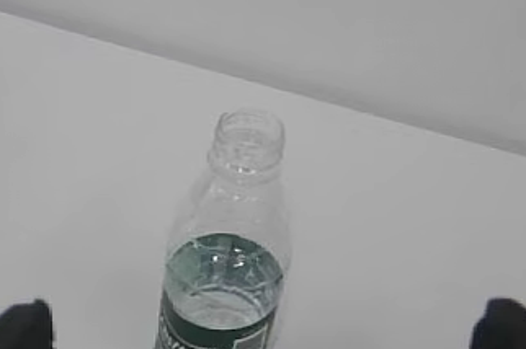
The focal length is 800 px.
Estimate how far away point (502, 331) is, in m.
0.107
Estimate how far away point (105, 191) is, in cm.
54.3
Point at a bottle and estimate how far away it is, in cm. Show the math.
Location: (222, 291)
Opposite edges: (165, 252), (286, 273)
Size in pixels = sqrt((286 - 165)**2 + (273 - 252)**2) = 123 px
Real size ~ 5.6 cm
Depth = focal length * real size / size in pixels = 800 * 5.6 / 123 = 36.4 cm
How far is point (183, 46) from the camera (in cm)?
69.5
